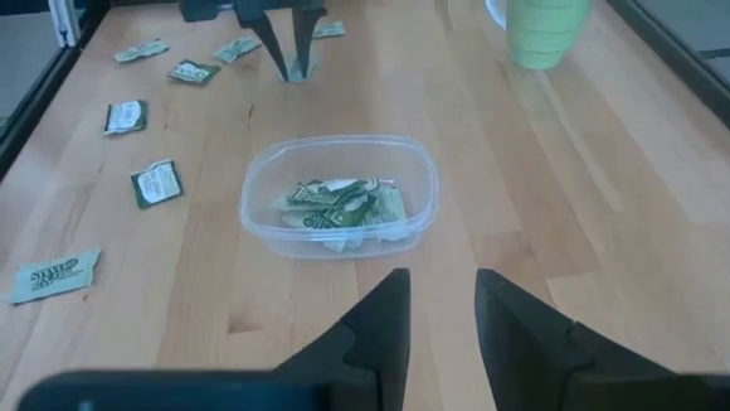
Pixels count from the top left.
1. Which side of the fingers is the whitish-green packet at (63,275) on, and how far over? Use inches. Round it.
left by 11
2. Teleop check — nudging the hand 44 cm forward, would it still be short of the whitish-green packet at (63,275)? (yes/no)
No.
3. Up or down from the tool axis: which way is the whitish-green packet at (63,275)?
down
